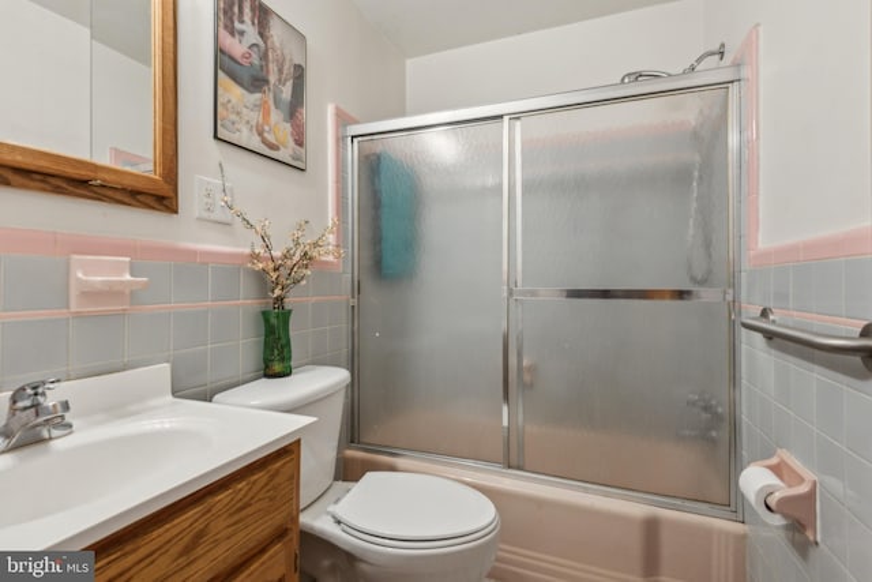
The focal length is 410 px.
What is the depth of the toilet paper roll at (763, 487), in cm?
93.0
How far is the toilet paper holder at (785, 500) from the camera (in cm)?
87.7
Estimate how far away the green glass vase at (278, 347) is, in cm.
131.2
